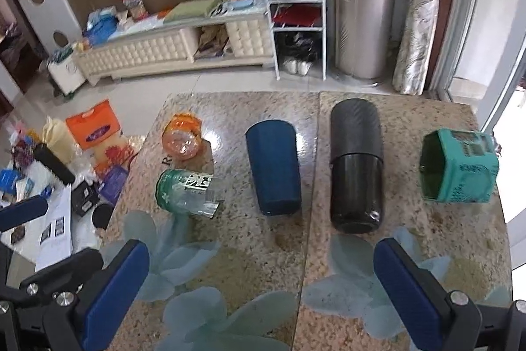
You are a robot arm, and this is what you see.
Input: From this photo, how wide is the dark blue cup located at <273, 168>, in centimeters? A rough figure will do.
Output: 7 centimeters.
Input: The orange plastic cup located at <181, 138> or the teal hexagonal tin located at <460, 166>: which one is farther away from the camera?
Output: The orange plastic cup.
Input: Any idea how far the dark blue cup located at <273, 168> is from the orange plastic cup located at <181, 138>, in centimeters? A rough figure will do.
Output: 17 centimeters.
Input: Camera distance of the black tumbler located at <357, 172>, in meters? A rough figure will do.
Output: 0.32 meters.
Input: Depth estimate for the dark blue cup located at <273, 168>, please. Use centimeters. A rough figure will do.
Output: 35 centimeters.
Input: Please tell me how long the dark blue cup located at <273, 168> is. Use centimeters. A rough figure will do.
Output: 13 centimeters.
